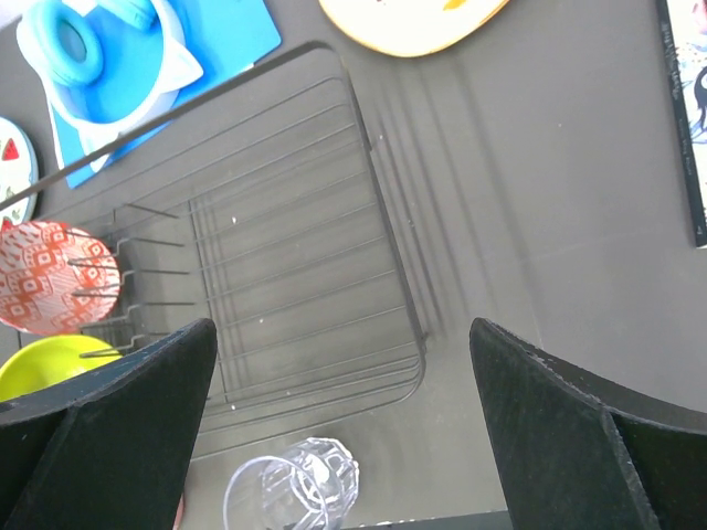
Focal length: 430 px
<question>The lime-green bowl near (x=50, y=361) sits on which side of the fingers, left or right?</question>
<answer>Left.</answer>
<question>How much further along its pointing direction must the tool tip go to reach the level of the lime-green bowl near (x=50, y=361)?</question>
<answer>106 millimeters.</answer>
